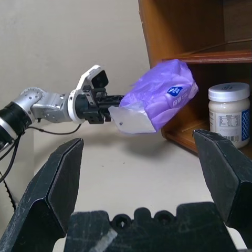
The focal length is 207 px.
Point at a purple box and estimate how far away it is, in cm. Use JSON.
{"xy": [161, 94], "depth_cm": 30.8}
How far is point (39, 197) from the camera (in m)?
0.066
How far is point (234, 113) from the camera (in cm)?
31.8
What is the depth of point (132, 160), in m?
0.388
